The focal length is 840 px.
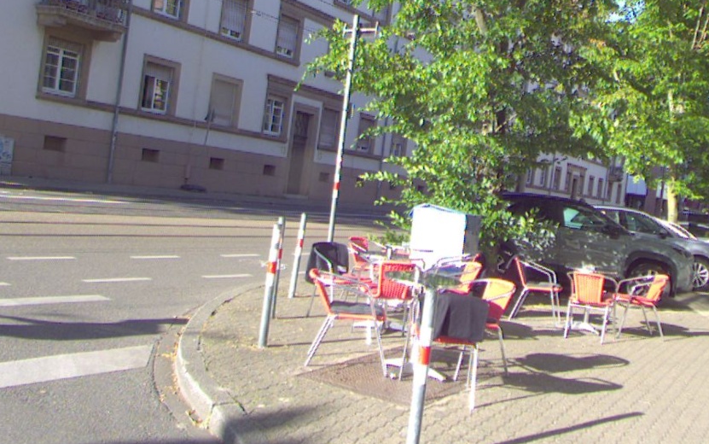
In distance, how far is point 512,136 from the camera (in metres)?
12.1

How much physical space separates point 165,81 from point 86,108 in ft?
12.5

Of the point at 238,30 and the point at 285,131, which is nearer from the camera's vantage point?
the point at 238,30

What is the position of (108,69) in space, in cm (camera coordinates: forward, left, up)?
(2706, 781, 469)

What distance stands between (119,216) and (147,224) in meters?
1.29

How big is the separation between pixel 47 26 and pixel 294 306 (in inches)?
722

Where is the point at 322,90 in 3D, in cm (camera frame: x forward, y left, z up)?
(3766, 139, 568)

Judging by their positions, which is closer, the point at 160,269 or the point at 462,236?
the point at 462,236

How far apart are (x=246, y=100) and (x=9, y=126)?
1058cm

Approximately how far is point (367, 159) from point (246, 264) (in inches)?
1137

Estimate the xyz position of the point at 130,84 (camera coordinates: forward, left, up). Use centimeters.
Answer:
(2791, 734, 437)

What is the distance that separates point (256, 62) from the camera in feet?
109

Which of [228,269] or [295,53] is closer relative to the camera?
[228,269]

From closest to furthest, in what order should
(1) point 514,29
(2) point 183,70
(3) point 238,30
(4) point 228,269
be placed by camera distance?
(1) point 514,29 < (4) point 228,269 < (2) point 183,70 < (3) point 238,30

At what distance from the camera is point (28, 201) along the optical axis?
18733mm

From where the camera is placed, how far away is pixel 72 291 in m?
8.89

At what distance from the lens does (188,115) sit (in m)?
30.5

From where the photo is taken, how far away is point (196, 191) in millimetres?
30652

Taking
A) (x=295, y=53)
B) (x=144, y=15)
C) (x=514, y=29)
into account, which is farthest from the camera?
(x=295, y=53)

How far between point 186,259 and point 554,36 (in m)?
6.19

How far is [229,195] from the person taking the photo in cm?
3211

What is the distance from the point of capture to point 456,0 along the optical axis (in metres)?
10.7

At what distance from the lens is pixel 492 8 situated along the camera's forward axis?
10490 mm
